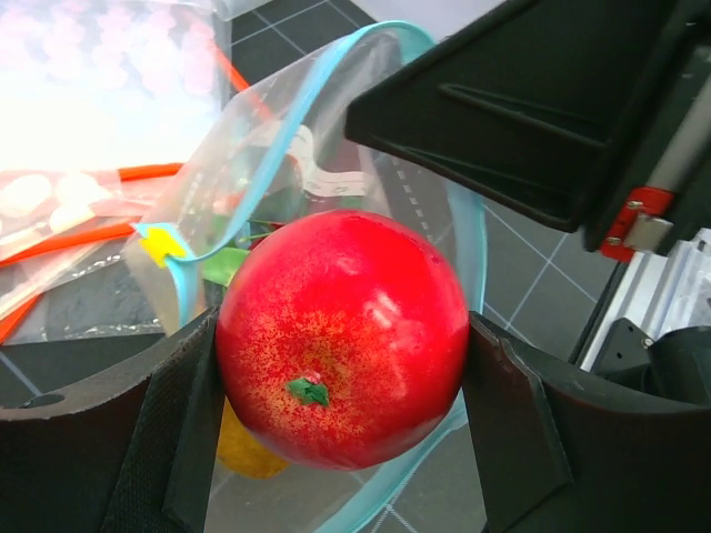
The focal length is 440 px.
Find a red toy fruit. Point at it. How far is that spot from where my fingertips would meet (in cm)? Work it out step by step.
Where the fingertips would meet: at (346, 322), depth ≈ 14.9 cm
Red toy fruit: at (341, 324), depth ≈ 10.3 cm
Ahead = object depth - fingertip depth = 10.3 - 14.9 = -4.6 cm
Right of the fingertips ≈ 0.0 cm
Down from the fingertips ≈ -0.5 cm
Straight-line distance = √(ahead² + right² + down²) = √((-4.6)² + 0.0² + (-0.5)²) = 4.6 cm
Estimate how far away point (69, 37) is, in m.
0.416
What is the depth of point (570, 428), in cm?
7.2
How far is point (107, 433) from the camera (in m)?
0.069
